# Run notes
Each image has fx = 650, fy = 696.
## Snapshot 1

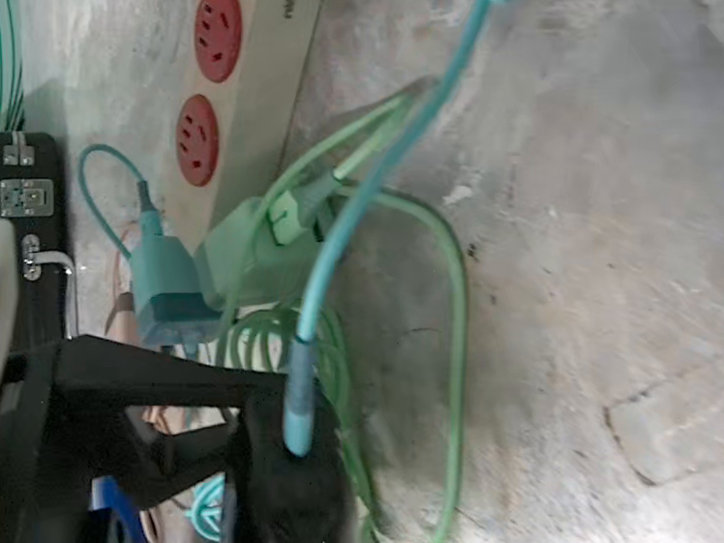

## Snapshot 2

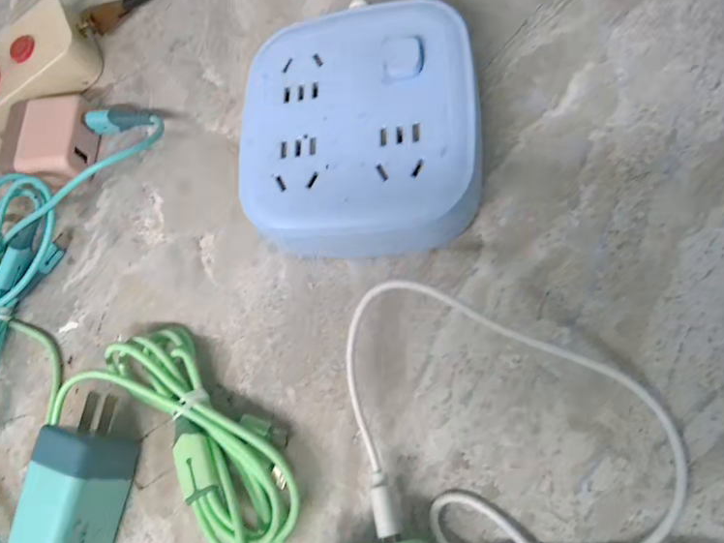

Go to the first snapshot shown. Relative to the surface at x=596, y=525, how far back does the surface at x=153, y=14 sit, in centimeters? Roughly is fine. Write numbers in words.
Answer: Seventeen centimetres
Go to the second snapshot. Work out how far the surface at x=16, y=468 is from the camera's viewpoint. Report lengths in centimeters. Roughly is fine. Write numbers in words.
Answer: Twenty-nine centimetres
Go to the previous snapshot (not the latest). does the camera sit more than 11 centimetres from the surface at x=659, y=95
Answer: Yes
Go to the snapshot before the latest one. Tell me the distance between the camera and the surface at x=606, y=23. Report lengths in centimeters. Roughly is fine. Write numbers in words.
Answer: Seventeen centimetres
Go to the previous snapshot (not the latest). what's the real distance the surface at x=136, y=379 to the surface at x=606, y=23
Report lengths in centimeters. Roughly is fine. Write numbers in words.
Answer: Fifteen centimetres
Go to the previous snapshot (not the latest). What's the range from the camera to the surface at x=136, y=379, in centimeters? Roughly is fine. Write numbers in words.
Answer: Eighteen centimetres
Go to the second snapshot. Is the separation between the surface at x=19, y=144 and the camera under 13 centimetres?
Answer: No
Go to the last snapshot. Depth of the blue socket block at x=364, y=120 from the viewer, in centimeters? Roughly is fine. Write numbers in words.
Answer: Twenty-seven centimetres
